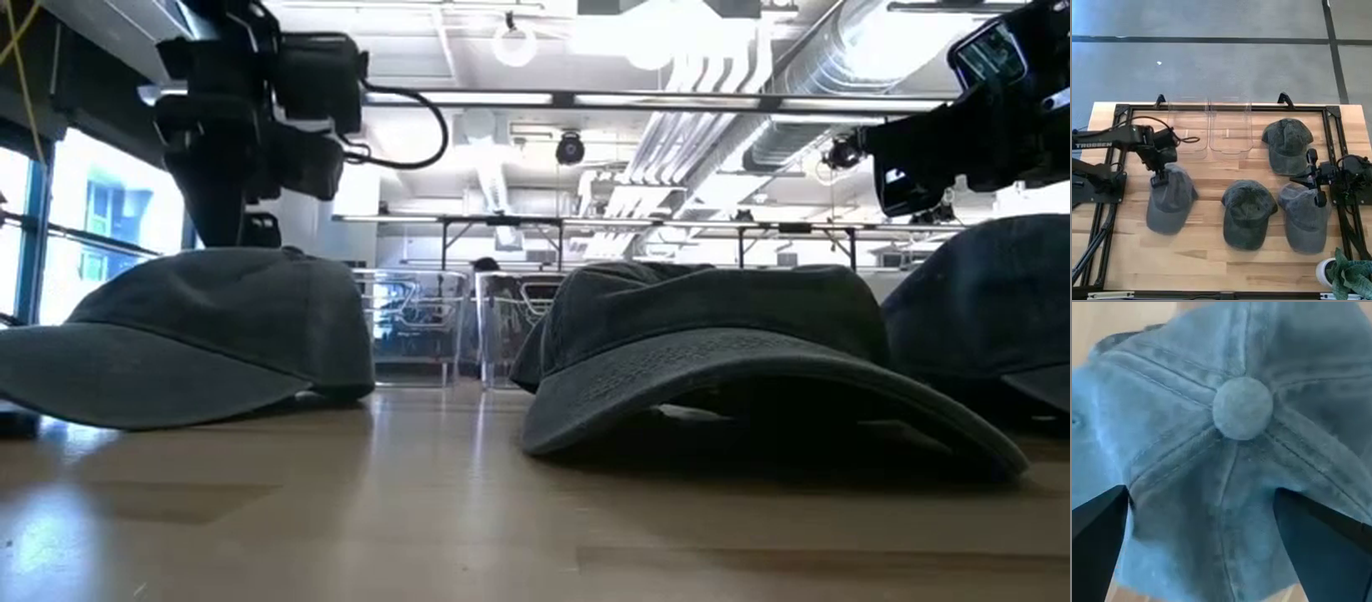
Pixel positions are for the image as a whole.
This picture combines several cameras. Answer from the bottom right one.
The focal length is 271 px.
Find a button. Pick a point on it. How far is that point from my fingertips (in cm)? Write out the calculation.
Where the fingertips would meet: at (1207, 501), depth ≈ 11.0 cm
Button: at (1243, 408), depth ≈ 9.5 cm
Forward = object depth - fingertip depth = 9.5 - 11.0 = -1.5 cm
Right of the fingertips ≈ 1.1 cm
Down from the fingertips ≈ -3.5 cm
Straight-line distance = sqrt(forward^2 + right^2 + down^2) = sqrt((-1.5)^2 + 1.1^2 + (-3.5)^2) = 4.0 cm
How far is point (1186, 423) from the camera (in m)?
0.099
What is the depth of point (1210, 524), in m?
0.106
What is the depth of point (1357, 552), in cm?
6.3
